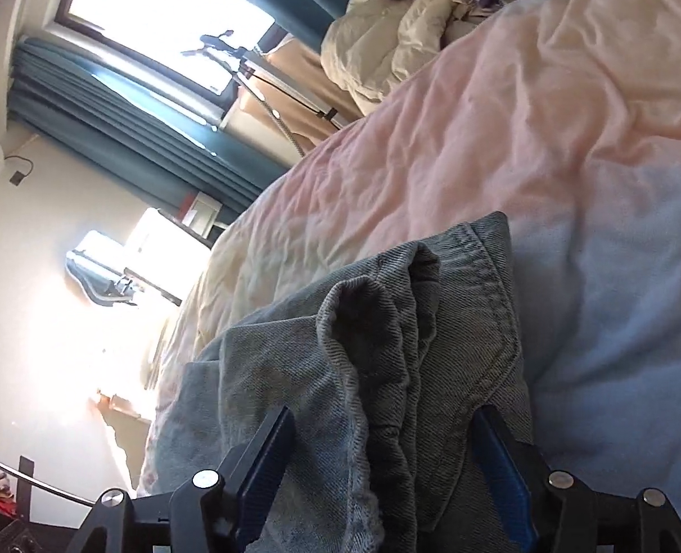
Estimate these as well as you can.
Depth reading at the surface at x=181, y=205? 70.8 inches
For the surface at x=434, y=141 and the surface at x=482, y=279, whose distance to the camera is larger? the surface at x=434, y=141
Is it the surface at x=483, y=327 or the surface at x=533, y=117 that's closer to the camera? the surface at x=483, y=327
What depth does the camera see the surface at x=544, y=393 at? 4.6 inches
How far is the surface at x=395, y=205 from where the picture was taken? 11.0 inches
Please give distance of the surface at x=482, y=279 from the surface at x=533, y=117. 5.3 inches
